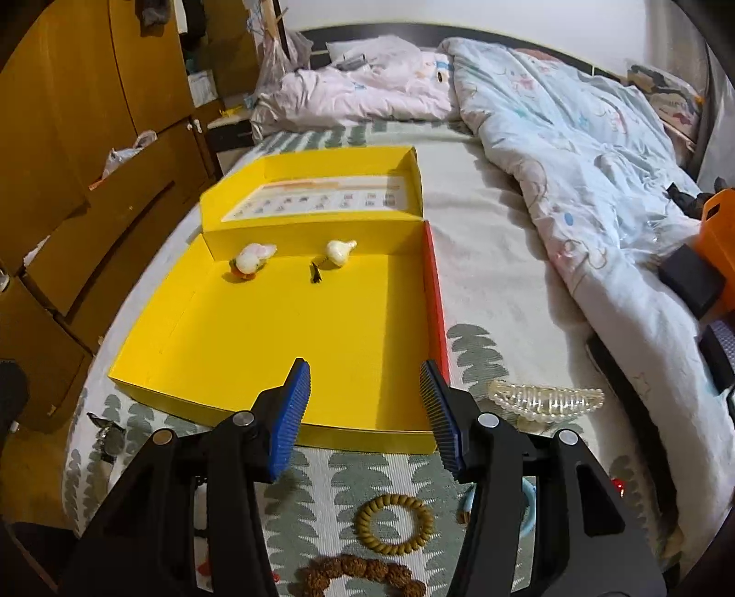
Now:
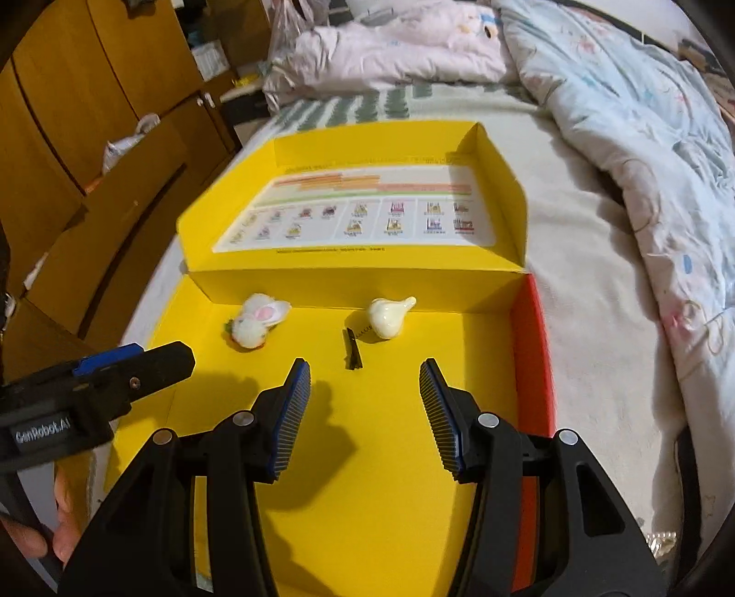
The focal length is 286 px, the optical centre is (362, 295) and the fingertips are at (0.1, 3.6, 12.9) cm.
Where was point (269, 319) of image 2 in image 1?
[262, 254]
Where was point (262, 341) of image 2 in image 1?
[255, 270]
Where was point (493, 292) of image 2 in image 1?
[406, 237]
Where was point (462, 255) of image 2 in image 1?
[386, 214]
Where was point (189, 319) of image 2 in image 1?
[192, 272]
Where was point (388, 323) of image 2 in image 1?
[338, 252]
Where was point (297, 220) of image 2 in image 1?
[282, 203]
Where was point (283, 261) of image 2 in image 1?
[273, 221]
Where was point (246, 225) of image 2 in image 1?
[245, 208]
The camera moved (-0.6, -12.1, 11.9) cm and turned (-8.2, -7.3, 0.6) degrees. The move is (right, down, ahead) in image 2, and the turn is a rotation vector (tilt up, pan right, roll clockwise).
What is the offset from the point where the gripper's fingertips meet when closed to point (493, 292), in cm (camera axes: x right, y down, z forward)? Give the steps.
In image 1: (406, 237)
Lens distortion: small
Corrected for the turn = (406, 237) rotated by (8.2, 7.3, -0.6) degrees = (446, 190)
Shift in y = 190 - 292 = -102 px
Pixels from centre = 190 - 295 = -105 px
Depth = (focal length * move down - pixels from centre * move ahead) / shift = (286 * (-12.1) - (-105) * 11.9) / (-102) = (-3460.6 - (-1249.5)) / (-102) = -2211.1 / (-102) = 21.7 cm
Right of the camera: about 10.7 cm
Down from the camera: about -0.2 cm
From the fingertips = (right, down, depth) - fingertips = (10.7, -0.2, 21.7) - (0.1, 3.6, 12.9) = (10.6, -3.8, 8.8) cm
Between the fingers? no
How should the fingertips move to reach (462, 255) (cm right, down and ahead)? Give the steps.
In image 1: (386, 214)
Lens distortion: small
Corrected for the turn = (386, 214) rotated by (8.2, 7.3, -0.6) degrees = (425, 165)
Shift in y = 165 - 255 = -90 px
Pixels from centre = 165 - 295 = -130 px
Depth = (focal length * move down - pixels from centre * move ahead) / shift = (286 * (-12.1) - (-130) * 11.9) / (-90) = (-3460.6 - (-1547)) / (-90) = -1913.6 / (-90) = 21.3 cm
Right of the camera: about 7.8 cm
Down from the camera: about -3.1 cm
From the fingertips = (right, down, depth) - fingertips = (7.8, -3.1, 21.3) - (0.1, 3.6, 12.9) = (7.7, -6.7, 8.4) cm
Between the fingers? no
